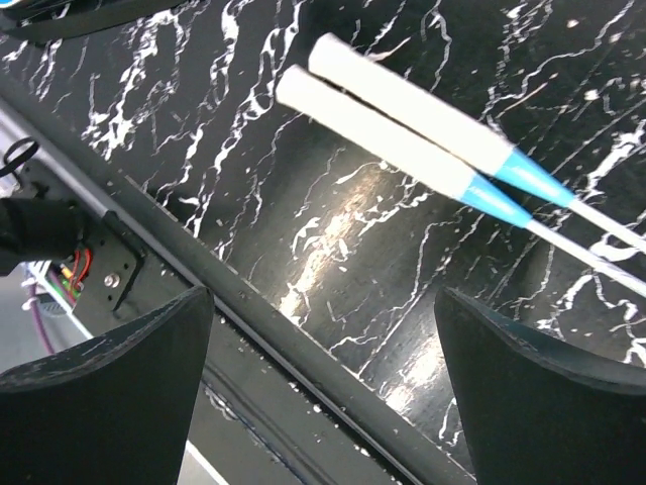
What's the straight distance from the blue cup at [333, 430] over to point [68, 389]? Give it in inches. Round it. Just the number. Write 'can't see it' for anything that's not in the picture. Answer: can't see it
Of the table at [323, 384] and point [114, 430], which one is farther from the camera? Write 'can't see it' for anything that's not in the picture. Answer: table at [323, 384]
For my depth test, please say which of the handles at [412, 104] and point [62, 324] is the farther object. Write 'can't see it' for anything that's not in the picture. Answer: point [62, 324]
